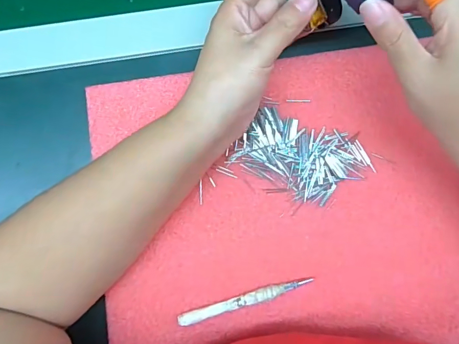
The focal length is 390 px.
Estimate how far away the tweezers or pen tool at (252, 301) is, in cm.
31.8
